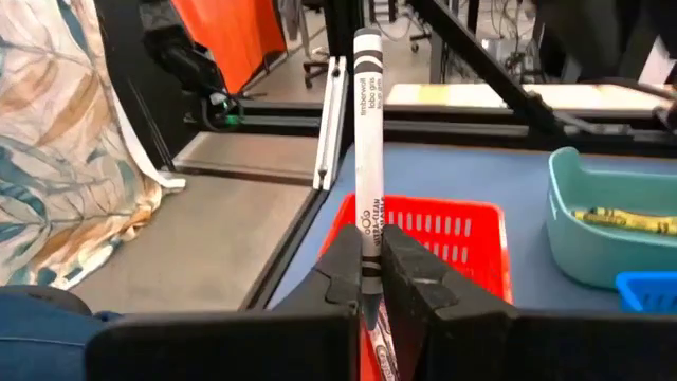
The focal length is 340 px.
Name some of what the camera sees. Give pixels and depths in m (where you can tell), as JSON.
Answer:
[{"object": "teal tray", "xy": [607, 232]}, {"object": "white crayon", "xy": [368, 159], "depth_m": 0.104}]

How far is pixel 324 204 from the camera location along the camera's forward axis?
0.356 meters

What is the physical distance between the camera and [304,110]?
0.505m

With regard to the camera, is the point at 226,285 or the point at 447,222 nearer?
the point at 447,222

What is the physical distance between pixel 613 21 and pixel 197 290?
4.635ft

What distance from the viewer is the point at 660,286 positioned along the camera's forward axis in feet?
0.597

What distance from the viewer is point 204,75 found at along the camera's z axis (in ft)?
1.558

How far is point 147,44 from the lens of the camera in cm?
44.6

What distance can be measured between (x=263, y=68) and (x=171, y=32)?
2.851 m

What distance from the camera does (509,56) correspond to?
7.819 ft

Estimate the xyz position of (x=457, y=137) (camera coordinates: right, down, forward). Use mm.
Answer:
(141, -61, 400)

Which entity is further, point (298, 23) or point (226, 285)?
point (298, 23)

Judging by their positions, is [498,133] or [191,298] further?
[191,298]

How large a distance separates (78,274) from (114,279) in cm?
16.5

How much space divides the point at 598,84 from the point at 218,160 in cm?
191.1

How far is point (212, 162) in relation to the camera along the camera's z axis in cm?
204.5

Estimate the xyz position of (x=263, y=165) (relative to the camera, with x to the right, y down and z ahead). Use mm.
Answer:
(-410, -136, 1940)

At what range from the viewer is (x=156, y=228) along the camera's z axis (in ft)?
5.341
